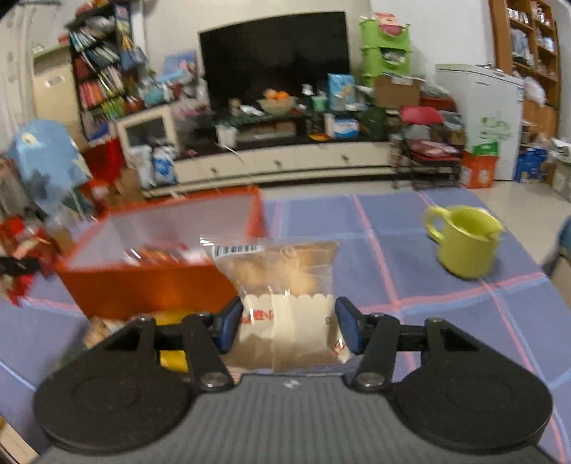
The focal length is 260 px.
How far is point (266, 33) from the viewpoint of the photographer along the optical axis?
53.27 inches

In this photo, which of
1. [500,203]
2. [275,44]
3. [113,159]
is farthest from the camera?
[113,159]

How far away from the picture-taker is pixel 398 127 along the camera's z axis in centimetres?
144.0

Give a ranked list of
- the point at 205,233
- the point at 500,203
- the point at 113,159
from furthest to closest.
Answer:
the point at 113,159 → the point at 500,203 → the point at 205,233

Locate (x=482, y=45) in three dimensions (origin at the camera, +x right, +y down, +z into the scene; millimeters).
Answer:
(1597, -1624, 1369)

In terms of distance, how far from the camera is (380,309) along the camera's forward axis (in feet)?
0.963

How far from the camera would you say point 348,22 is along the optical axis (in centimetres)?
153.0

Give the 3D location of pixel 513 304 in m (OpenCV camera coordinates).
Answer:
(0.289, 0.090, 0.255)

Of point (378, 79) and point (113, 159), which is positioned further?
point (113, 159)

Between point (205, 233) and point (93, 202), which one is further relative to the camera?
point (93, 202)

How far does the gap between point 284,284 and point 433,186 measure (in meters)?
1.637

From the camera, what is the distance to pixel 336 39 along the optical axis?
1.344 meters

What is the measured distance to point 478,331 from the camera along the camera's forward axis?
0.782 ft

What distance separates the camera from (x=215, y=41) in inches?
54.77

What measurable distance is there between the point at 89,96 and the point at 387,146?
244.6 cm

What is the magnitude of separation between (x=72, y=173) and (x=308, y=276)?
1.611 metres

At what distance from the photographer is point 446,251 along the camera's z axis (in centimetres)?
32.3

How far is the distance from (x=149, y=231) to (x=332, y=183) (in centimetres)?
132.9

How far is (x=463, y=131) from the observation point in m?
1.353

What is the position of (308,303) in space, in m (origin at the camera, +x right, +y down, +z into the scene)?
(0.007, 0.033, 0.127)

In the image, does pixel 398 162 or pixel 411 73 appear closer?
pixel 398 162

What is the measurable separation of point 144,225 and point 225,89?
156.2cm

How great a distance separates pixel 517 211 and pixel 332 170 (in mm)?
1215
